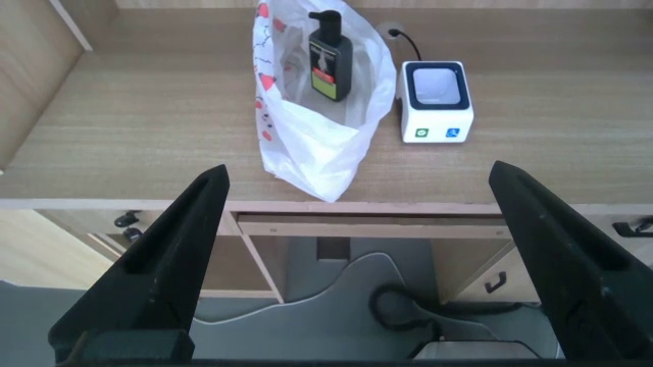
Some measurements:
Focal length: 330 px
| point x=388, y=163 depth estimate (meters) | 0.48 |
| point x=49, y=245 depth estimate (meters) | 0.73 |
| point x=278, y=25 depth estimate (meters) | 0.55 |
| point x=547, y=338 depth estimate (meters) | 0.99 |
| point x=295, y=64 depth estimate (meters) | 0.57 |
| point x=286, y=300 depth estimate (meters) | 1.05 |
